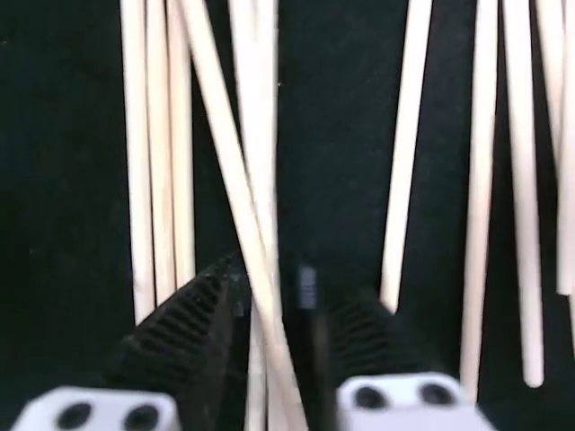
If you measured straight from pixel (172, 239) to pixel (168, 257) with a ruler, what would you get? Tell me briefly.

roughly 6 millimetres

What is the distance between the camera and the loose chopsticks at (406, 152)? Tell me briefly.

Around 120 millimetres.

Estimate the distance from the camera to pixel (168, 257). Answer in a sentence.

It's roughly 126 millimetres from the lens.

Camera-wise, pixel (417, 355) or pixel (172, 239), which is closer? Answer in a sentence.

Pretty sure it's pixel (417, 355).

